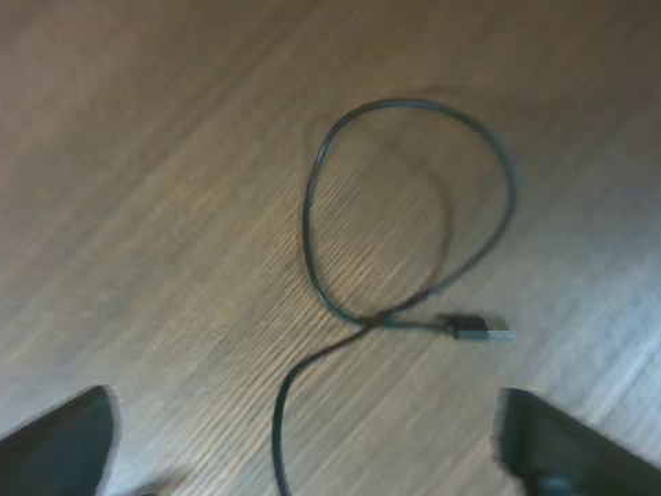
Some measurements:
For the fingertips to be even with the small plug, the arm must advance 12.1 centimetres.
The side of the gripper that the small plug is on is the right.
